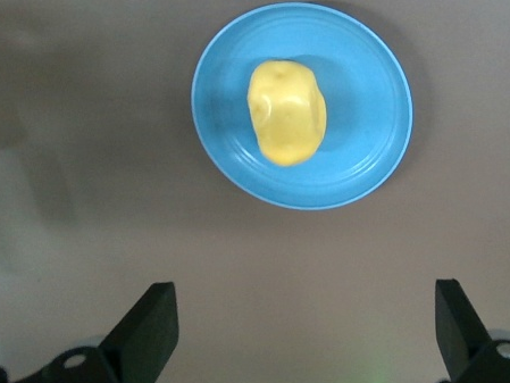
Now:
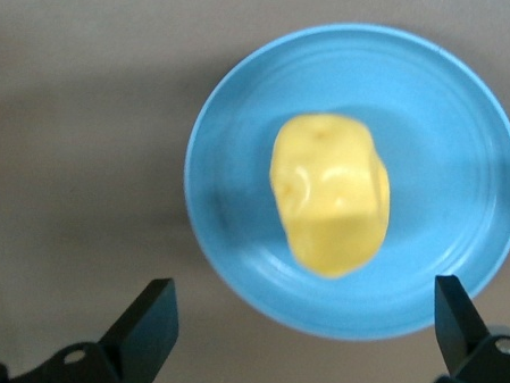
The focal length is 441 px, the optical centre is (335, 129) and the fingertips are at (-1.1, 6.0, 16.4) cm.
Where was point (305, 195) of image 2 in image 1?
[267, 113]
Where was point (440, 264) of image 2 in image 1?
[361, 164]
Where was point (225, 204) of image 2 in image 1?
[218, 115]
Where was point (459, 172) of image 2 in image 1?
[376, 105]
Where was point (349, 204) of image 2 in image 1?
[295, 121]
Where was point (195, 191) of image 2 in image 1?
[199, 107]
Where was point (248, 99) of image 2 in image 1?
[235, 46]
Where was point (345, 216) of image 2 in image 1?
[292, 129]
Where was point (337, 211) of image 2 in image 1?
[287, 125]
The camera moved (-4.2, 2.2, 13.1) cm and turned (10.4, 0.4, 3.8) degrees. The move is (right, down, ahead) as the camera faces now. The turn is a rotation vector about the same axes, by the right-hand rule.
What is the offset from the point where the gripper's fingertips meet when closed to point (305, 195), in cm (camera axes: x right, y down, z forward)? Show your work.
Match in image 1: (267, 113)
Lens distortion: small
Without the rotation = (267, 113) rotated by (-10.4, -0.4, -3.8) degrees = (265, 198)
Shift in x = 265 - 305 = -40 px
Pixels from centre = 265 - 335 = -70 px
Depth = (focal length * move right - pixels from centre * move ahead) / shift = (441 * (-4.2) - (-70) * 13.1) / (-40) = (-1852.2 - (-917)) / (-40) = -935.2 / (-40) = 23.4 cm
Right of the camera = (x - centre x) * depth / focal length = (305 - 335) * 23.4 / 441 = -1.6 cm
Down from the camera = (y - centre y) * depth / focal length = (195 - 129) * 23.4 / 441 = 3.5 cm
Offset = (right, down, depth) - fingertips = (-1.6, 3.5, 23.4) - (-1.1, 6.0, 16.4) = (-0.5, -2.5, 7.0) cm
Between the fingers? no
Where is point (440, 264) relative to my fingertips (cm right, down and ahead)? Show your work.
Match in image 1: (361, 164)
Lens distortion: small
Without the rotation = (361, 164) rotated by (-10.4, -0.4, -3.8) degrees = (364, 245)
Shift in x = 364 - 440 = -76 px
Pixels from centre = 364 - 335 = 29 px
Depth = (focal length * move right - pixels from centre * move ahead) / shift = (441 * (-4.2) - 29 * 13.1) / (-76) = (-1852.2 - 379.9) / (-76) = -2232.1 / (-76) = 29.4 cm
Right of the camera = (x - centre x) * depth / focal length = (440 - 335) * 29.4 / 441 = 7.0 cm
Down from the camera = (y - centre y) * depth / focal length = (264 - 129) * 29.4 / 441 = 9.0 cm
Offset = (right, down, depth) - fingertips = (7.0, 9.0, 29.4) - (-1.1, 6.0, 16.4) = (8.1, 3.0, 13.0) cm
Between the fingers? no
